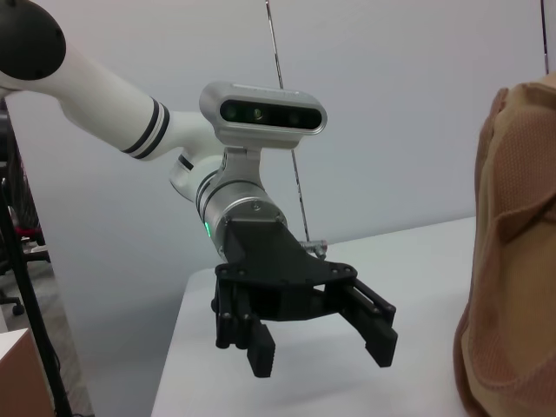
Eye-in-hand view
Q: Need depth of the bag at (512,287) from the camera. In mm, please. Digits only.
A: 297
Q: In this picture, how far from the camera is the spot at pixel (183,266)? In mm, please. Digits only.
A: 802
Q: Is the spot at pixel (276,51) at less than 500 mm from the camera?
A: no
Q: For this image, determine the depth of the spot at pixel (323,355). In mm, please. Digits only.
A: 470
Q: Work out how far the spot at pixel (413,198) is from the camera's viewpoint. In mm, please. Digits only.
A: 831
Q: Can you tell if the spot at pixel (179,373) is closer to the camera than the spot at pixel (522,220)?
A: no
